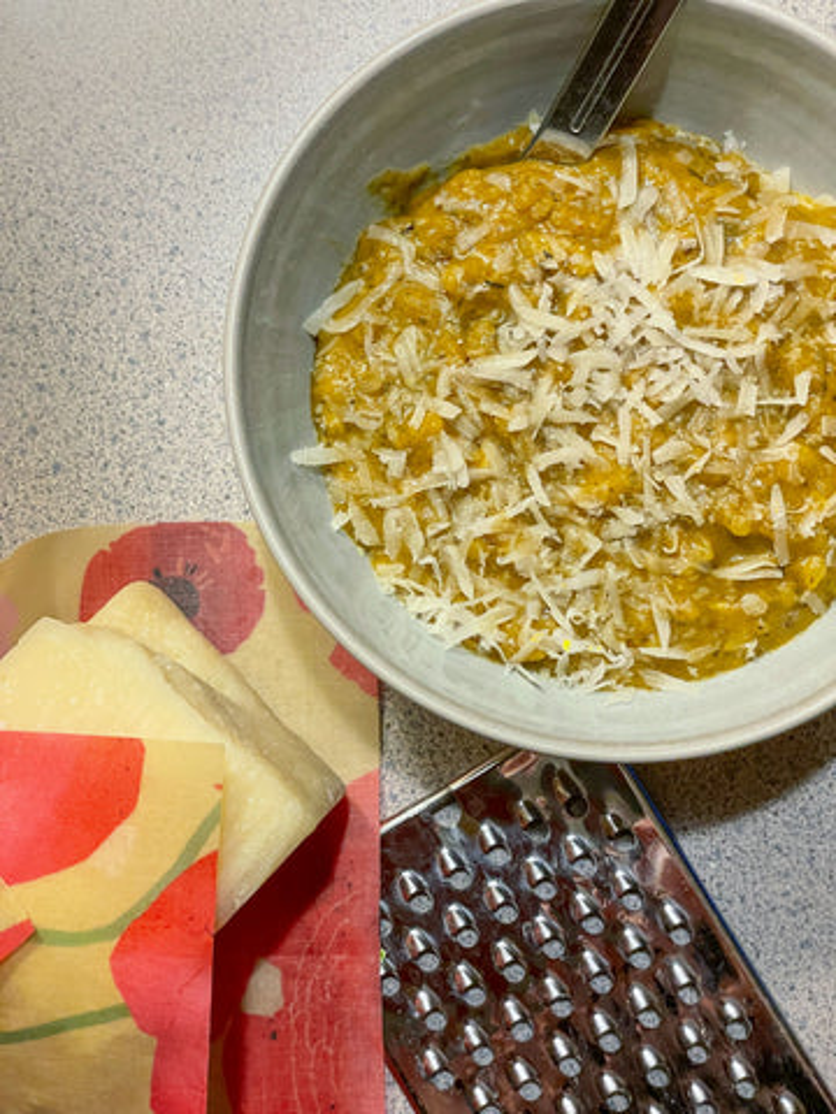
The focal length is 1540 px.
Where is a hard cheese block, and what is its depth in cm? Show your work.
Location: (224, 681)
Endpoints: (121, 590), (335, 797)
Size in pixels = √((335 − 121)² + (797 − 590)²) = 298 px
True size ≈ 7.0 cm
Depth = focal length × true size ÷ size in pixels = 1540 × 7.0 ÷ 298 = 36.2 cm
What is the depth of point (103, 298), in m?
0.375
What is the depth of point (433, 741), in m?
0.363
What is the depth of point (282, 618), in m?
0.370
